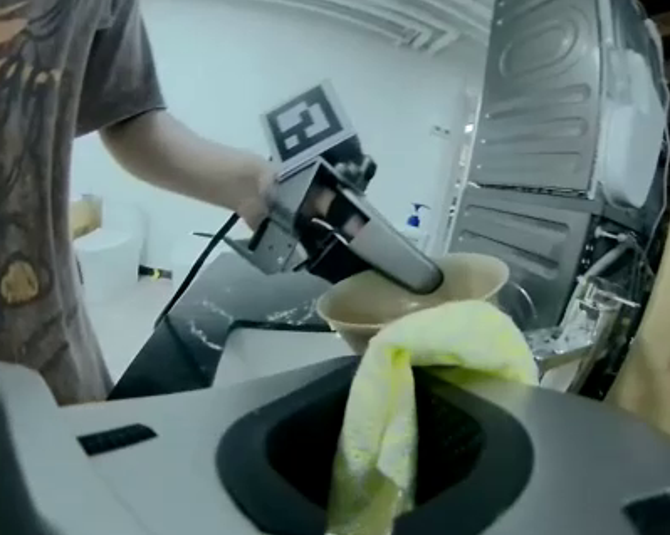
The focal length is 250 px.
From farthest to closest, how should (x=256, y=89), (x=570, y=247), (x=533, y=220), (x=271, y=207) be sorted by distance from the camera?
(x=256, y=89)
(x=533, y=220)
(x=570, y=247)
(x=271, y=207)

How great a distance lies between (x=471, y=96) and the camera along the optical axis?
192.4cm

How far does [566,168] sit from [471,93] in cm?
226.6

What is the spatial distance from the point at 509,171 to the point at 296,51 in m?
2.07

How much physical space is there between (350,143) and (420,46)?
2499 mm

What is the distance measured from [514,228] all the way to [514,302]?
208 millimetres

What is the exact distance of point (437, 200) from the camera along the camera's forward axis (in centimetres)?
227.7

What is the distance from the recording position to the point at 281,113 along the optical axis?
17.6 cm

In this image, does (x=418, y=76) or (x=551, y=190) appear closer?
(x=551, y=190)

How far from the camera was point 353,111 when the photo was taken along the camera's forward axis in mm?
1913

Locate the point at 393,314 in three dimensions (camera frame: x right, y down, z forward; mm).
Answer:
(44, 37, 192)

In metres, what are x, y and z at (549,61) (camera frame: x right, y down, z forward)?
(0.571, -0.555, 0.393)

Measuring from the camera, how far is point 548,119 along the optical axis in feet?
1.45

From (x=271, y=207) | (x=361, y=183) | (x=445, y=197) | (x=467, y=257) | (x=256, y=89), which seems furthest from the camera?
(x=445, y=197)

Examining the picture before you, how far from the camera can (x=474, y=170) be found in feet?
2.46

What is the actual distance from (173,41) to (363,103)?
1.80 metres

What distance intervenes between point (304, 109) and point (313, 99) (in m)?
0.01

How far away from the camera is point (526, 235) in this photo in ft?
1.79

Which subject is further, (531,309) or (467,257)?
(531,309)

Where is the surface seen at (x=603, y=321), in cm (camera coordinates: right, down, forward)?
(26.3, 6.6, 17.0)

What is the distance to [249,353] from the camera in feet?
1.05

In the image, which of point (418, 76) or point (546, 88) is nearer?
point (546, 88)

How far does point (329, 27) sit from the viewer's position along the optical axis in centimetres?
162.1
